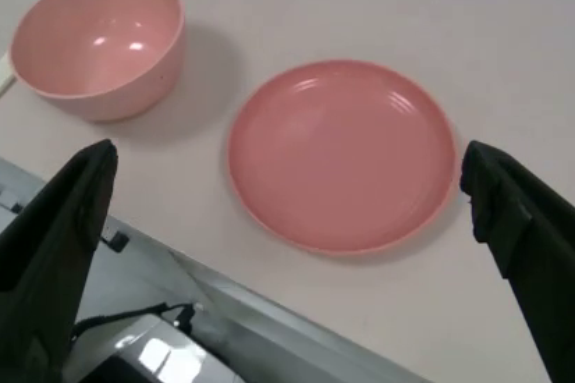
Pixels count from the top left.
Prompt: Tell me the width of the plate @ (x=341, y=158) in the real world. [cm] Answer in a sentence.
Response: Width-wise, the plate @ (x=341, y=158) comes in at 16.6 centimeters.

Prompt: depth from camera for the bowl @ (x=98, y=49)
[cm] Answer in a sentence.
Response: In this image, the depth of the bowl @ (x=98, y=49) is roughly 42.5 centimeters.

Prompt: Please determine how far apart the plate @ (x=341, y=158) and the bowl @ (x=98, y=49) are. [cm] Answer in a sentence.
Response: distance from the plate @ (x=341, y=158) to the bowl @ (x=98, y=49) is roughly 24.8 centimeters

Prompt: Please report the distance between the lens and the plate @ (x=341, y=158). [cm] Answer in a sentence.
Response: The range from the camera to the plate @ (x=341, y=158) is 35.8 centimeters.

